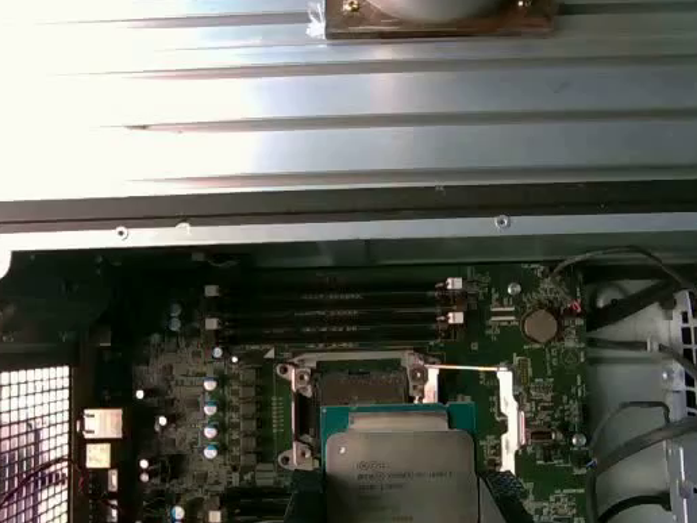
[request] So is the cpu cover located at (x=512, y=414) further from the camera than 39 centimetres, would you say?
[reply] no
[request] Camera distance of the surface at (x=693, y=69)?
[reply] 35.5 centimetres
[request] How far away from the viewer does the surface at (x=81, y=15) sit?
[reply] 39.2 centimetres
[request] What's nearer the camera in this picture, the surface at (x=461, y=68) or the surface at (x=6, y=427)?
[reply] the surface at (x=6, y=427)
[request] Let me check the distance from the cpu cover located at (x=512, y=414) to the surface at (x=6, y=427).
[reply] 24.9 centimetres
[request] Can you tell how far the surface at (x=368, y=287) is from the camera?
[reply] 33.7 centimetres
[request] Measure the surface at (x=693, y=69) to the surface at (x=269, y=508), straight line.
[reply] 40.0 centimetres
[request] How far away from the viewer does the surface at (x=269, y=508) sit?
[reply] 32.1 centimetres
